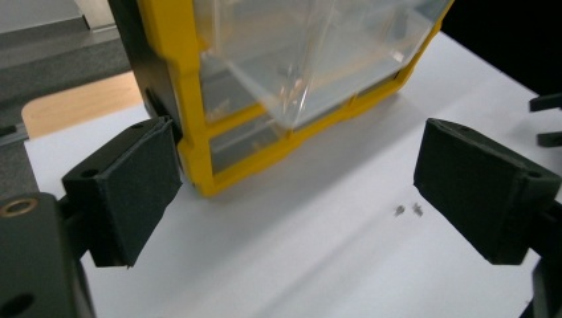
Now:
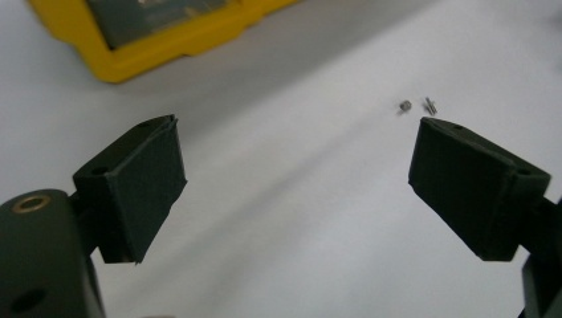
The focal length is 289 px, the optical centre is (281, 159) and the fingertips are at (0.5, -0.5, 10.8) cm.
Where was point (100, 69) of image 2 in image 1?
[206, 188]
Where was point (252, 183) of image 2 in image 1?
[298, 266]
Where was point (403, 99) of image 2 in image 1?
[399, 204]
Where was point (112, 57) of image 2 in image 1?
[213, 180]
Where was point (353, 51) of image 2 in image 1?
[362, 166]
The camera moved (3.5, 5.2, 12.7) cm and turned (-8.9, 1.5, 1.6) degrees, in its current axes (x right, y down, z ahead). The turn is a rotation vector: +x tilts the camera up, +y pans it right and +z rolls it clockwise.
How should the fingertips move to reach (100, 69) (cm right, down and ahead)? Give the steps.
Match in image 1: (206, 188)
Lens distortion: small
Corrected for the turn = (206, 188) rotated by (8.9, -1.5, -1.6) degrees = (198, 145)
Shift in x = 198 − 100 = 98 px
Pixels from centre = 198 − 281 = -83 px
Depth = (focal length × move right − pixels from centre × move ahead) / shift = (289 × 3.5 − (-83) × 12.7) / 98 = (1011.5 − (-1054.1)) / 98 = 2065.6 / 98 = 21.1 cm
Right of the camera ≈ -13.4 cm
Down from the camera ≈ -6.6 cm
Offset = (right, down, depth) − fingertips = (-13.4, -6.6, 21.1) − (0.5, -0.5, 10.8) = (-13.9, -6.1, 10.3) cm
Between the fingers? no
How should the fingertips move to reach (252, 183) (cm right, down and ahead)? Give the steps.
Match in image 1: (298, 266)
Lens distortion: small
Corrected for the turn = (298, 266) rotated by (8.9, -1.5, -1.6) degrees = (292, 217)
Shift in x = 292 − 252 = 40 px
Pixels from centre = 292 − 281 = 11 px
Depth = (focal length × move right − pixels from centre × move ahead) / shift = (289 × 3.5 − 11 × 12.7) / 40 = (1011.5 − 139.7) / 40 = 871.8 / 40 = 21.8 cm
Right of the camera = (x − centre x) × depth / focal length = (252 − 281) × 21.8 / 289 = -2.2 cm
Down from the camera = (y − centre y) × depth / focal length = (183 − 159) × 21.8 / 289 = 1.8 cm
Offset = (right, down, depth) − fingertips = (-2.2, 1.8, 21.8) − (0.5, -0.5, 10.8) = (-2.7, 2.3, 11.0) cm
Between the fingers? no
